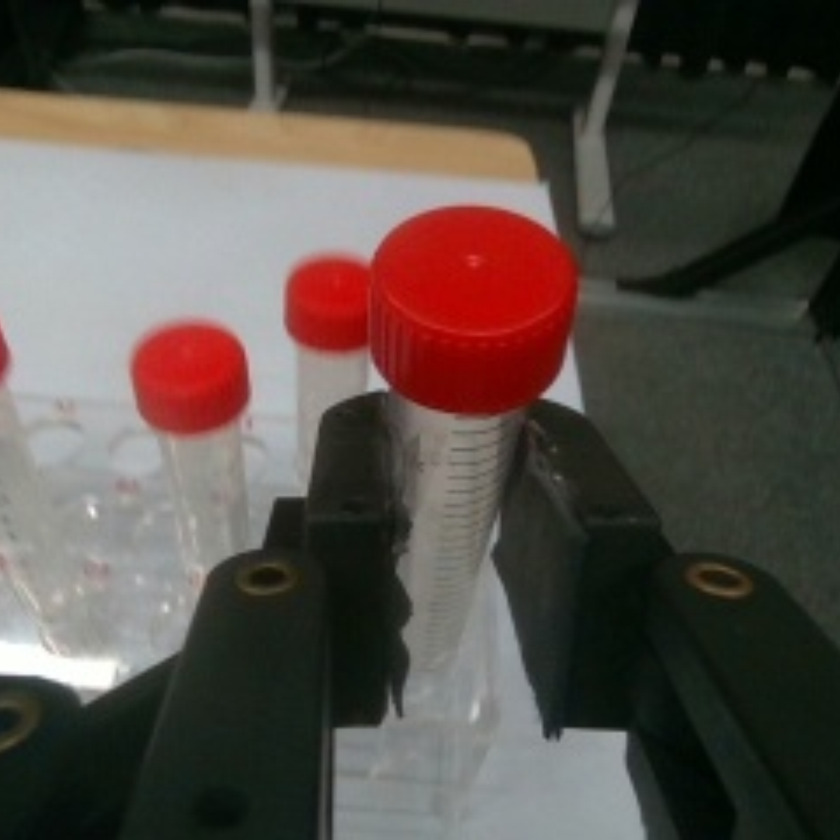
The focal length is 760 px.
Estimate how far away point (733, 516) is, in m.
1.043
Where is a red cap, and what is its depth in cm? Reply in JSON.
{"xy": [474, 271], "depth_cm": 6.5}
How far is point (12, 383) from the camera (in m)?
0.305
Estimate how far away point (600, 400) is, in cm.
117.9
